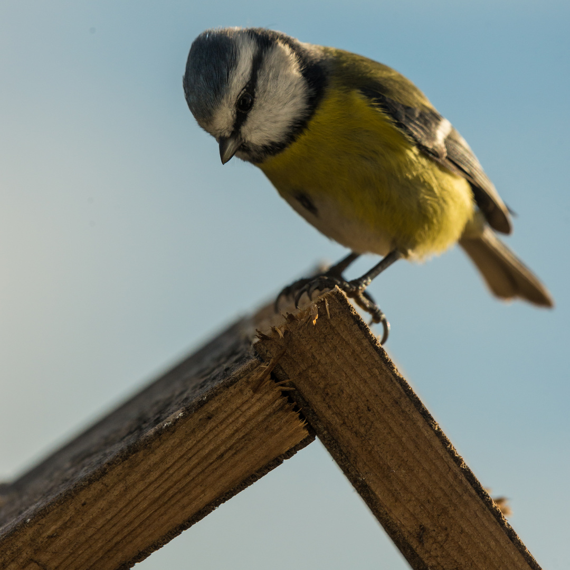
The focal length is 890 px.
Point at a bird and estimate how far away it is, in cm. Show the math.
Pixel: (353, 158)
Endpoints: (193, 41), (553, 304)
Size in the image = sqrt((553 - 193)^2 + (304 - 41)^2) = 446 px
Actual size: about 10.2 cm
Depth = focal length * actual size / size in the image = 890 * 10.2 / 446 = 20.4 cm
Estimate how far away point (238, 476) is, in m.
0.150
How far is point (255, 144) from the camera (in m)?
0.202
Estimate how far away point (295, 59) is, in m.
0.211
